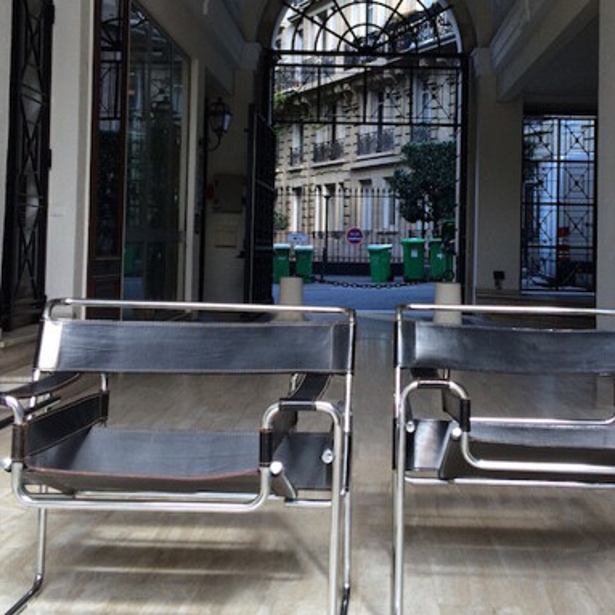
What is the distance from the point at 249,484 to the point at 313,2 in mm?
14444

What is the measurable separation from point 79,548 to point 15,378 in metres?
2.90

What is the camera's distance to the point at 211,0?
1163 cm

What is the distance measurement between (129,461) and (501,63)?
40.1 ft

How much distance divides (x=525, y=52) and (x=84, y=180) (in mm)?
6890

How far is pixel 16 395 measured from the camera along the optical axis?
2.12 metres

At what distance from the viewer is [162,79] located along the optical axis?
9.76 metres

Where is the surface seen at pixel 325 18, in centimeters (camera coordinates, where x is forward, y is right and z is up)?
(1577, 29, 472)

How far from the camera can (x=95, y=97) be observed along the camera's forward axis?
705cm

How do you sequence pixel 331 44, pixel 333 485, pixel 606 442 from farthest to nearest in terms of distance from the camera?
1. pixel 331 44
2. pixel 606 442
3. pixel 333 485

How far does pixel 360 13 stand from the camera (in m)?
17.8

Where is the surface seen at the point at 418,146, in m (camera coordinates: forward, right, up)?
(28.16, 3.21, 4.65)

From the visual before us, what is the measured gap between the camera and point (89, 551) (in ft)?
9.59

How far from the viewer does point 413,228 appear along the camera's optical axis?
3007cm

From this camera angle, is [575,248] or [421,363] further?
[575,248]

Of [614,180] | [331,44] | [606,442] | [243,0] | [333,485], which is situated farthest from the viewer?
[331,44]

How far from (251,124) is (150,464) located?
34.4ft

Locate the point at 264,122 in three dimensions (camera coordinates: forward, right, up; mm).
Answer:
(13516, -597, 2556)

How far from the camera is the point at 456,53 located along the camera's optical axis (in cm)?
1528

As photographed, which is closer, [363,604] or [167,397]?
[363,604]

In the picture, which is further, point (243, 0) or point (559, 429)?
point (243, 0)

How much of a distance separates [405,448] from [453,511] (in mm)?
1060

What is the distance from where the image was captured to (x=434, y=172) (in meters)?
28.0
